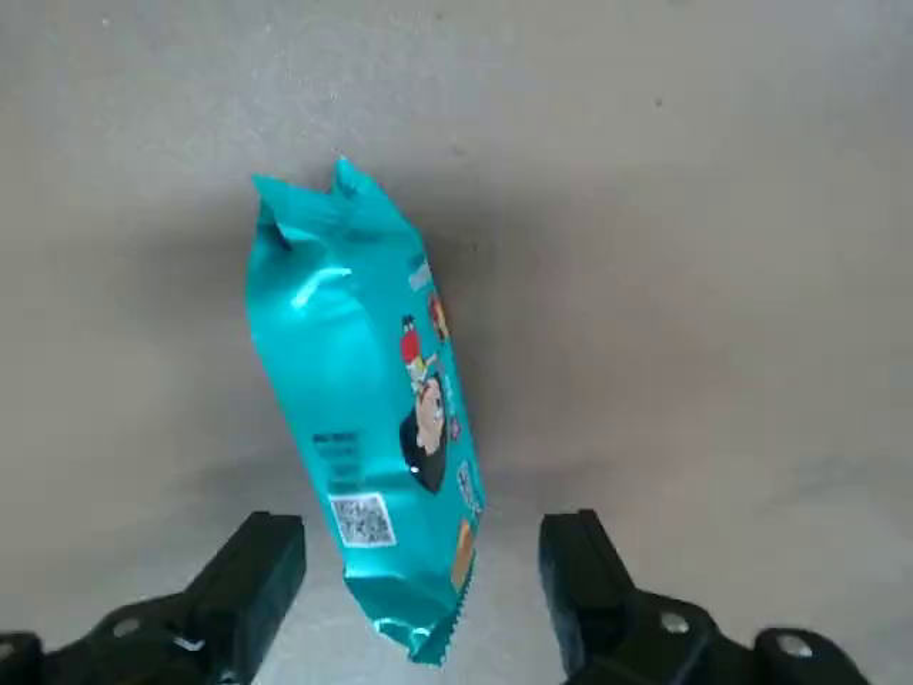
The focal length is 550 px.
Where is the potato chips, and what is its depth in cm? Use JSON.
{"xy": [364, 415], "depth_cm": 12.6}
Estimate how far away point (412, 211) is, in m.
0.161
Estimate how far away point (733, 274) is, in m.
0.184
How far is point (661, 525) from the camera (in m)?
0.210
